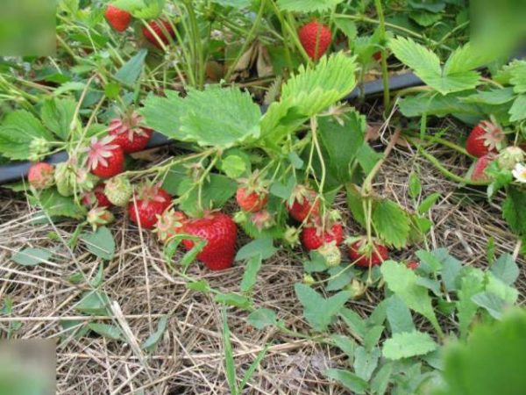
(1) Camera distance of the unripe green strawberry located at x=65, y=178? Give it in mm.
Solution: Maybe 710 millimetres.
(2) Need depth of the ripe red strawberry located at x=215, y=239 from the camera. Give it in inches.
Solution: The depth is 26.4 inches.
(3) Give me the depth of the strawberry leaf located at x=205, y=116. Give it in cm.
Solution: Roughly 63.5 centimetres from the viewpoint.
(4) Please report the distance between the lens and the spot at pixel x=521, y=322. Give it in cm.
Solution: I'd estimate 28.1 centimetres.
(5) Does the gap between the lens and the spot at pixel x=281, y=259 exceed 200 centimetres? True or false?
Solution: false
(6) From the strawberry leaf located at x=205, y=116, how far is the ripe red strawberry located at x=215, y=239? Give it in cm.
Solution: Straight line: 8.9 centimetres.
